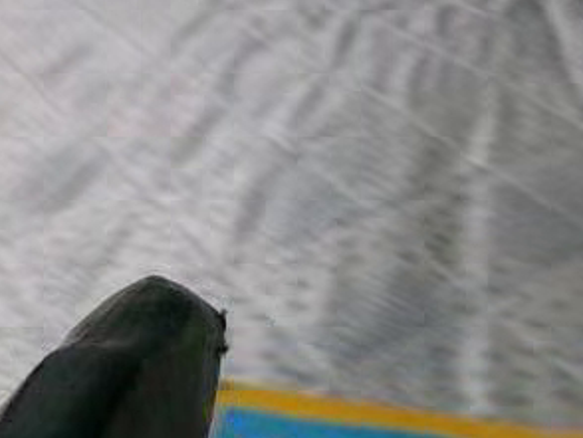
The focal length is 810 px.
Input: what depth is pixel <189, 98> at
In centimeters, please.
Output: 65.2 cm
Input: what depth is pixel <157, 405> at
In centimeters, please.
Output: 8.1 cm
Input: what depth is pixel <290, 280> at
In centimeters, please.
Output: 44.7 cm
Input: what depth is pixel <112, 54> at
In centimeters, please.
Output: 73.6 cm
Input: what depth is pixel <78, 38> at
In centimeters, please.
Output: 77.3 cm
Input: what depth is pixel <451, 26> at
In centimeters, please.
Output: 73.4 cm
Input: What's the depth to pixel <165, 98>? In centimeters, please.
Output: 65.6 cm
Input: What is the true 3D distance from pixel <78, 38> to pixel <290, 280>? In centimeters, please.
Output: 42.2 cm
